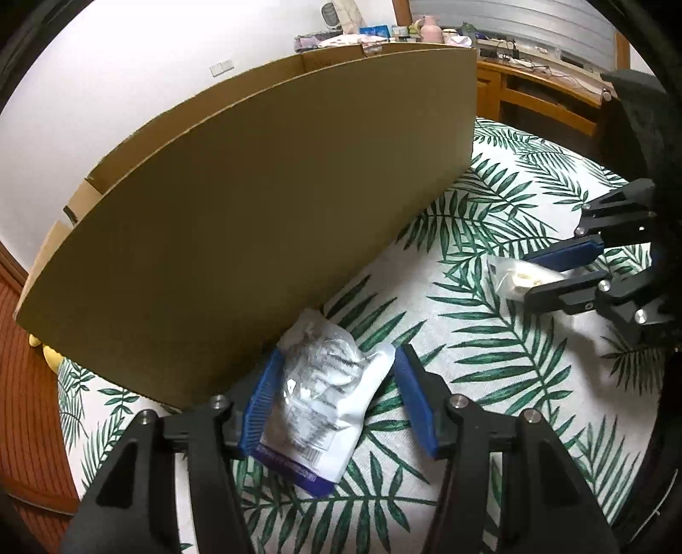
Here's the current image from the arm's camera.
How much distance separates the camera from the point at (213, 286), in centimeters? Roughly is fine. 9 cm
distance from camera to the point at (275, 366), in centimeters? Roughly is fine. 11 cm
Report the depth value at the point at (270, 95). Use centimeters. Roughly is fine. 6 cm
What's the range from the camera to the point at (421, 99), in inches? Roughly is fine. 4 in
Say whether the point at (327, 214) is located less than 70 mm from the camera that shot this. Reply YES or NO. NO
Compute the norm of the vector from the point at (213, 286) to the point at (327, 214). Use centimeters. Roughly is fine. 6 cm
